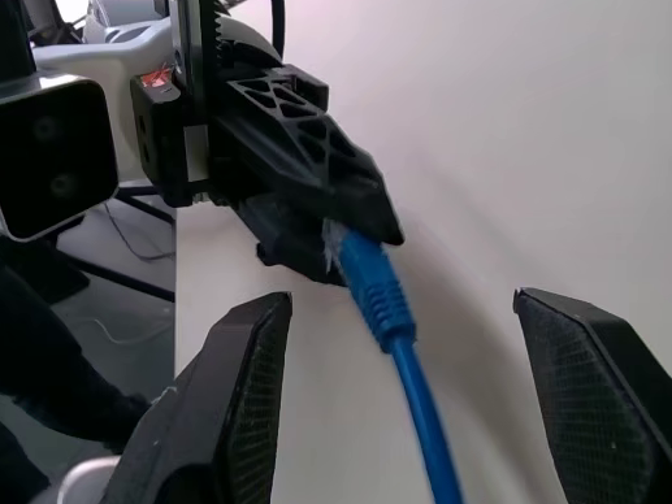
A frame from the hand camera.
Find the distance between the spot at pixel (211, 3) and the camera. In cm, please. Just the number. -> 15.0
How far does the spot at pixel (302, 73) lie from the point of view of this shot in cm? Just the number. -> 17.8
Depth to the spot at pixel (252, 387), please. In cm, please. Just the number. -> 7.0
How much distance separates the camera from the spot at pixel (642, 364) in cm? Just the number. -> 6.6
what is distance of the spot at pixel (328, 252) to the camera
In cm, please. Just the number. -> 13.3
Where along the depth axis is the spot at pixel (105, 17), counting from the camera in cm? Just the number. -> 20.5
